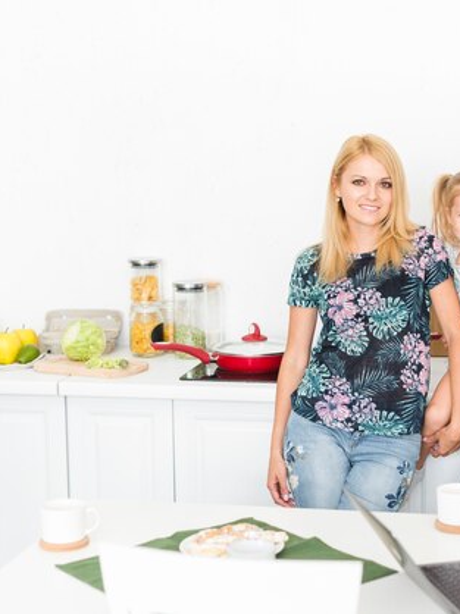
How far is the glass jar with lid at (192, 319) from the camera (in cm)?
307.0
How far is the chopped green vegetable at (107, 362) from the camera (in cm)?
278.1
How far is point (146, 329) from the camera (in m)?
3.06
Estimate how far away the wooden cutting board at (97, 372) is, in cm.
280.1
